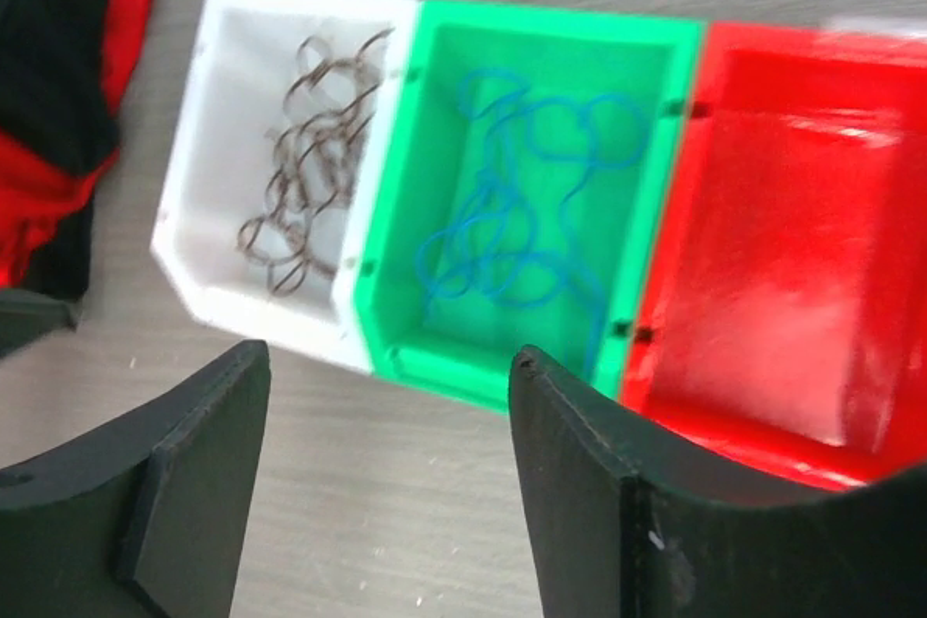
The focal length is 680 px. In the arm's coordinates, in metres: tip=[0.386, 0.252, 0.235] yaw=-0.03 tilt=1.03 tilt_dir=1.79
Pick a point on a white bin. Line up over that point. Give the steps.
White bin: pixel (257, 16)
Spot straight below the gripper: (552, 354)
Offset right in the picture ≈ -0.133 m
Offset up in the picture ≈ 0.174 m
Picture right, in the arm's axes = (cos(yaw), sin(yaw)) = (cos(-0.03), sin(-0.03)) = (1.000, -0.030)
Picture up, in the arm's axes = (-sin(yaw), cos(yaw)) = (0.030, 1.000)
Move = offset right * picture right + offset up * picture up = -0.133 * (1.000, -0.030) + 0.174 * (0.030, 1.000) = (-0.128, 0.178) m
Target = tip + move = (0.386, 0.252) + (-0.128, 0.178) = (0.258, 0.430) m
Distance to move = sqrt((-0.128)^2 + 0.178^2) = 0.219 m
Lined up before the move (within 0.02 m)? 0.219 >= 0.02, so no
